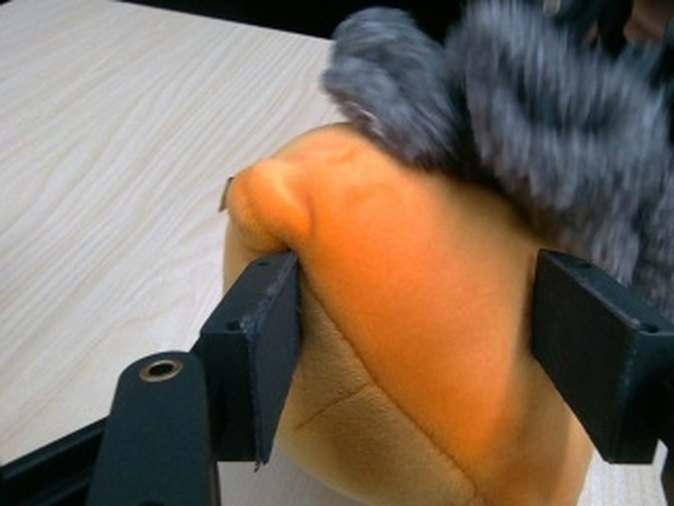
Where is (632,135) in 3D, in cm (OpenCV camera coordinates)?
(6.9, -2.7, 10.1)

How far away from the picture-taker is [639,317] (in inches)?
2.66

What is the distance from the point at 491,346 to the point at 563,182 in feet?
0.14

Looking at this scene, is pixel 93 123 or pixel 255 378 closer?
pixel 255 378

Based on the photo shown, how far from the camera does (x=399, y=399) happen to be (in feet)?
0.30

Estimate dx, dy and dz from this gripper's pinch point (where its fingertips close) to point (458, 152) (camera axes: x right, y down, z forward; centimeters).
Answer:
(1.1, -3.3, 0.1)

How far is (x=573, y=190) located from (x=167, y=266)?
0.688 feet

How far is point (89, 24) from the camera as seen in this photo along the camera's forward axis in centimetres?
45.9

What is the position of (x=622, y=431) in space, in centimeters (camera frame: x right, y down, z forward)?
(4.5, 2.8, 6.8)

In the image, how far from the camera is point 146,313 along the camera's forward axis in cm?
23.3

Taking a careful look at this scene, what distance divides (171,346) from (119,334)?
0.03 metres

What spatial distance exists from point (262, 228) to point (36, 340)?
0.608ft

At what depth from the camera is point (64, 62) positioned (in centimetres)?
40.6

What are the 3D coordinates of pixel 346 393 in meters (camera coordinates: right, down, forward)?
(0.002, 0.029, 0.094)

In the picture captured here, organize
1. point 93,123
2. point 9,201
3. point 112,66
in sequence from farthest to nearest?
point 112,66
point 93,123
point 9,201

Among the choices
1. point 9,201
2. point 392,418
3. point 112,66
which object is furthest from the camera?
point 112,66

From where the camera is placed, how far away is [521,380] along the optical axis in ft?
0.31

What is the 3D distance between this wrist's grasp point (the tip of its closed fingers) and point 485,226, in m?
0.02

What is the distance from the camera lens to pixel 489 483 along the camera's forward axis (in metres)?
0.09

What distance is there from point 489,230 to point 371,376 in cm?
5.0

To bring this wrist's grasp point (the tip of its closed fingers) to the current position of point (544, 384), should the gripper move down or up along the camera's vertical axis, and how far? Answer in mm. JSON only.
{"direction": "down", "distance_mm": 21}

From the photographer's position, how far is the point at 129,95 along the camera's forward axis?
36.9 centimetres

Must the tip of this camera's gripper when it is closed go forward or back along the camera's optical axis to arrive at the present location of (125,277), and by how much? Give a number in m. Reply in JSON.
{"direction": "forward", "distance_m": 0.137}

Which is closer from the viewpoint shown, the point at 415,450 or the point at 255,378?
the point at 255,378

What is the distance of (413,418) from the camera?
91 mm

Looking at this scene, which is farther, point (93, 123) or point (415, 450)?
point (93, 123)
